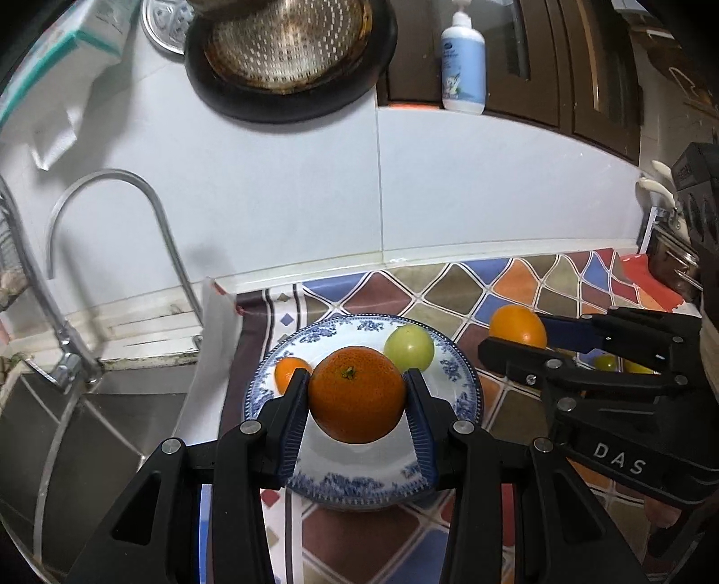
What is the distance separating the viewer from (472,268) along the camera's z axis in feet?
1.155

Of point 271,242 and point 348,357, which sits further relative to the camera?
point 271,242

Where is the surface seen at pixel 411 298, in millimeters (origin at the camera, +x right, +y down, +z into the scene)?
(72, -9, 359)

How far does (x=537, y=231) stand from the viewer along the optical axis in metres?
0.370

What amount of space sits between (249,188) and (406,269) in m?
0.217

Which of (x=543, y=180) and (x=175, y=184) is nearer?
(x=175, y=184)

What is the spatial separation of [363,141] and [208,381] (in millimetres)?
301

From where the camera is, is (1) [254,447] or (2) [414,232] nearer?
(1) [254,447]

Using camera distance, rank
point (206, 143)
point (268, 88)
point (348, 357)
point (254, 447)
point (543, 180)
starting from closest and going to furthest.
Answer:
1. point (254, 447)
2. point (348, 357)
3. point (268, 88)
4. point (206, 143)
5. point (543, 180)

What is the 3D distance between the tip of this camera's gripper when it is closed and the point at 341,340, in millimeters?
171

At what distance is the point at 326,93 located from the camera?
21.0 cm

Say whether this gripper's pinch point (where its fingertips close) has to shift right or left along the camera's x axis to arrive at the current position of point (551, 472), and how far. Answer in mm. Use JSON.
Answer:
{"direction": "right", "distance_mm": 53}

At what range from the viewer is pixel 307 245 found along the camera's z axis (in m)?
0.335

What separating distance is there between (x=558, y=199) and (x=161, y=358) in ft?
2.145

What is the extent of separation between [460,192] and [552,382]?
30.0cm

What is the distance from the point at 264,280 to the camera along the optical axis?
0.344 m

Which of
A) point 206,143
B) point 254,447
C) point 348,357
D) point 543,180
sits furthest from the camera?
point 543,180

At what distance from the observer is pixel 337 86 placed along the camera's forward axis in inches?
8.16

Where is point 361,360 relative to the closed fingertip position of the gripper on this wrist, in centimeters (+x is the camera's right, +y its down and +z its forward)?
(0.2, -1.4, -2.8)

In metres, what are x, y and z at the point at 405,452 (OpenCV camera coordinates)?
(0.039, 0.116, 0.193)

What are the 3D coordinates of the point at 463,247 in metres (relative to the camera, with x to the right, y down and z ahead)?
(0.152, -0.083, 0.368)

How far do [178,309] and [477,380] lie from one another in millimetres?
387

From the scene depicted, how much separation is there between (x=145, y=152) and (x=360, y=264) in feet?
1.049

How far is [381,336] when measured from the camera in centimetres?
30.2

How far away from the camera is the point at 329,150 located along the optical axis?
27.1cm

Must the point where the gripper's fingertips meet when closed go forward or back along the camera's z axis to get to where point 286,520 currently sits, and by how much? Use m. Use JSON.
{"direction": "forward", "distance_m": 0.022}

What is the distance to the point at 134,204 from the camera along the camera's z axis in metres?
0.250
